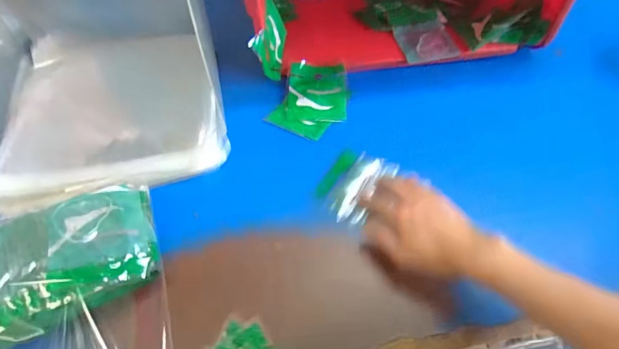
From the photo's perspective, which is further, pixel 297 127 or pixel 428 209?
pixel 297 127

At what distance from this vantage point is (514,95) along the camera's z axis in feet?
2.32

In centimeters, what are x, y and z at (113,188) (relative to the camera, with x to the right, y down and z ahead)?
(-26.5, 1.9, 49.6)

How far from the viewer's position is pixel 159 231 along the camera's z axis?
18.53 inches

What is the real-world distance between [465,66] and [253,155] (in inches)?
17.50

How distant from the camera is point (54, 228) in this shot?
0.43m

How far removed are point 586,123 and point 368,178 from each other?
0.45m

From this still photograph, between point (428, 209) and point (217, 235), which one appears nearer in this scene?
point (428, 209)

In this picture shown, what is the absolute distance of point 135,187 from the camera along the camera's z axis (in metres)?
0.51

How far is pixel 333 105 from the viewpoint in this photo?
63.6cm

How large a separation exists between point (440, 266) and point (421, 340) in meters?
0.08

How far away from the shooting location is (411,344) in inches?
15.58

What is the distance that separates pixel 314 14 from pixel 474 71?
35.8 centimetres

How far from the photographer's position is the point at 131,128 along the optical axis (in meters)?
0.75

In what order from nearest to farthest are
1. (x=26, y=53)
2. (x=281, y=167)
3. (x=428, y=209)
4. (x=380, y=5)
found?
(x=428, y=209), (x=281, y=167), (x=26, y=53), (x=380, y=5)

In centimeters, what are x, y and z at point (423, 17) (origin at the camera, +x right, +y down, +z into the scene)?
(23.0, -31.7, 74.3)

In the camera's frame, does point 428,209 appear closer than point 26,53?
Yes

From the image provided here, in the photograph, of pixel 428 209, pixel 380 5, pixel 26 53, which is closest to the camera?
pixel 428 209

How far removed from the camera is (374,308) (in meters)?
0.43

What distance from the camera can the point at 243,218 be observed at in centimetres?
52.9

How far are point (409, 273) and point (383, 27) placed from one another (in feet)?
1.82

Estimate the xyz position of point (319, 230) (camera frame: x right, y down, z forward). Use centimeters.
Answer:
(1.4, 7.5, 49.6)

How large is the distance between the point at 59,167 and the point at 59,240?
308 mm
